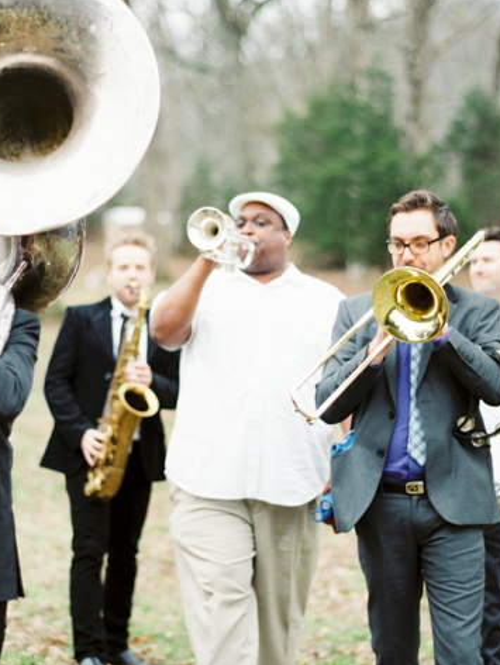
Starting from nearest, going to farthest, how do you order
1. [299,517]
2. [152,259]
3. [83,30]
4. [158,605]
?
1. [83,30]
2. [299,517]
3. [152,259]
4. [158,605]

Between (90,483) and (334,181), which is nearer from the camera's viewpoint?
(90,483)

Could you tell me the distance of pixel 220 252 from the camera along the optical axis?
15.0 feet

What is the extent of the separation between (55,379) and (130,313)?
0.57m

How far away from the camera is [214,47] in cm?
2868

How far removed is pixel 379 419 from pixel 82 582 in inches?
93.3

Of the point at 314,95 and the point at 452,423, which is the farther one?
the point at 314,95

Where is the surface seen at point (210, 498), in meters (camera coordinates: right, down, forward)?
(-0.18, 0.74, 4.85)

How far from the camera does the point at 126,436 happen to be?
5849mm

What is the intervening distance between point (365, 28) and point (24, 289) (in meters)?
24.3

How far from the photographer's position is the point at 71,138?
11.2ft

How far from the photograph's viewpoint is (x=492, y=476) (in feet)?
13.9

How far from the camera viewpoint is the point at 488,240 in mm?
5973

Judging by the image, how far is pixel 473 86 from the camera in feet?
95.1

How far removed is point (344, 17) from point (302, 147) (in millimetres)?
3830

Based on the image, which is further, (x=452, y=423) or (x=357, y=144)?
(x=357, y=144)

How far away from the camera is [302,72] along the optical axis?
109 feet

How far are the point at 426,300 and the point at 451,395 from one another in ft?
1.57

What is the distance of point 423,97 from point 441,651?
22.9m

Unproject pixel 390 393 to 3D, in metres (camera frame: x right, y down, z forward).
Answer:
(0.55, 0.24, 4.28)

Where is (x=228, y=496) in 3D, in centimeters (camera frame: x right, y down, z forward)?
(-9, 73, 482)

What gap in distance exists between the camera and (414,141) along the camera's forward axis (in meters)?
25.4

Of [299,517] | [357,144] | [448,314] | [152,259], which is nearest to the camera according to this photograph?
[448,314]
